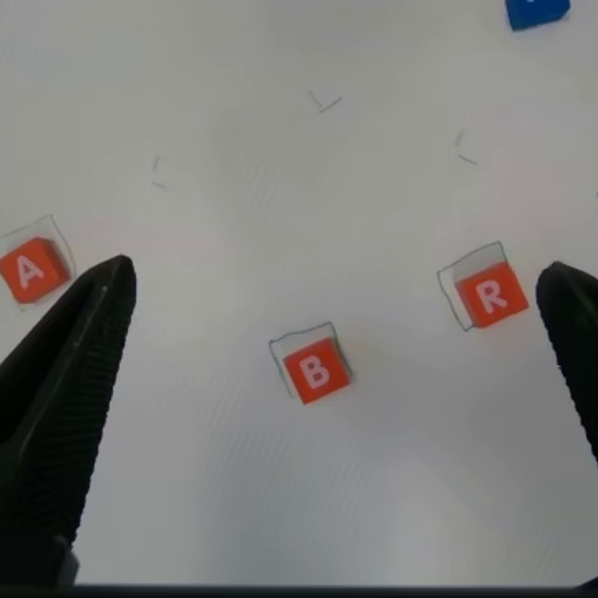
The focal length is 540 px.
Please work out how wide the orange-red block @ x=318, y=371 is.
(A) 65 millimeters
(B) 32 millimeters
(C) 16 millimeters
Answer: B
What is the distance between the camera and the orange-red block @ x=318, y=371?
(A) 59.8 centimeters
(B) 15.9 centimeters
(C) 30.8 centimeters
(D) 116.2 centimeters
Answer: C
